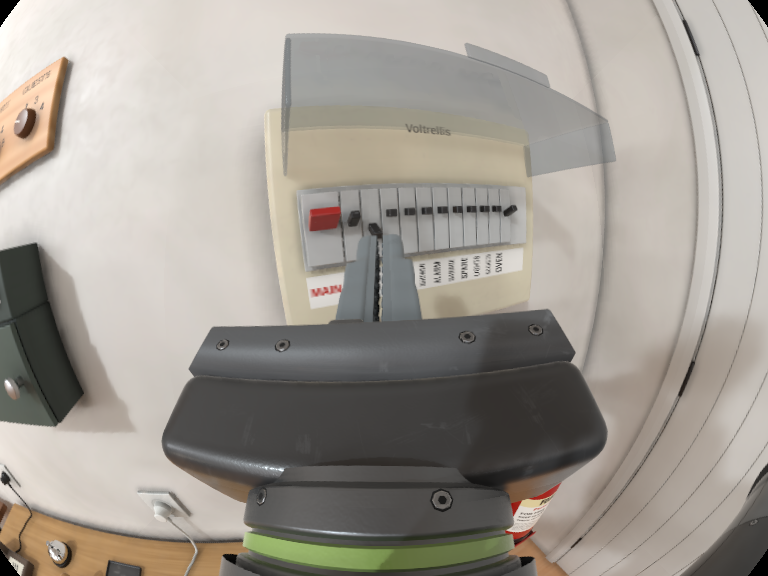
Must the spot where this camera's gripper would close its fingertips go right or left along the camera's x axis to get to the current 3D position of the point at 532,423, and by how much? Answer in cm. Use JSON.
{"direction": "right", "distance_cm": 3.3}

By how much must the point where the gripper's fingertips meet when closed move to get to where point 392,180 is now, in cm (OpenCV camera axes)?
(1.0, -8.0, 9.1)

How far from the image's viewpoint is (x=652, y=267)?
0.418m

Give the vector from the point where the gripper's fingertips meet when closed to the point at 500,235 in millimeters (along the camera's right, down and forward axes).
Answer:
(136, -38, 138)

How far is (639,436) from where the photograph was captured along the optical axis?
43.0 centimetres

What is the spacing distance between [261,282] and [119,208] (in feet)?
0.690

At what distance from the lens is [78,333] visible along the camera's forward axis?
0.215m

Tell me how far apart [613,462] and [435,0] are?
114.9 cm

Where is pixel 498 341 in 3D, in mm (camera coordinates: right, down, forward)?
(30, 14, 69)

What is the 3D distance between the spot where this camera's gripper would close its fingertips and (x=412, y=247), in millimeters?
107

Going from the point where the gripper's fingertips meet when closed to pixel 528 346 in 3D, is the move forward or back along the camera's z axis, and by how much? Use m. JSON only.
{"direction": "back", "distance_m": 0.096}

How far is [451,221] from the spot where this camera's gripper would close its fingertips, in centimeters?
13.8

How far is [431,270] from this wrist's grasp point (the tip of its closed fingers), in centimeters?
13.8

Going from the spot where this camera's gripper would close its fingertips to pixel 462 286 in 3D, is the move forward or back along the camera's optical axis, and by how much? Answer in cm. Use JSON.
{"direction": "forward", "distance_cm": 14.8}

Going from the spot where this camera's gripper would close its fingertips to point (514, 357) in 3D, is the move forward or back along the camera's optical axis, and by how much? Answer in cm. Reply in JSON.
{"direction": "back", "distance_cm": 9.9}

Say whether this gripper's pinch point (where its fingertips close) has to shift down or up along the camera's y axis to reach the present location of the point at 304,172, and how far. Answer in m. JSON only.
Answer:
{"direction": "up", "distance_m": 0.079}

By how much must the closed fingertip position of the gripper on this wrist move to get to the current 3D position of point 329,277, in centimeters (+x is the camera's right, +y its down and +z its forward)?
(-4.9, 1.2, 9.2)

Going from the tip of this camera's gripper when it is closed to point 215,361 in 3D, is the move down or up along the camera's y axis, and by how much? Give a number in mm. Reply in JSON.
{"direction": "down", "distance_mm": 43}

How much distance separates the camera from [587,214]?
0.489 metres

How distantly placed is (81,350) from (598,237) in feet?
3.308
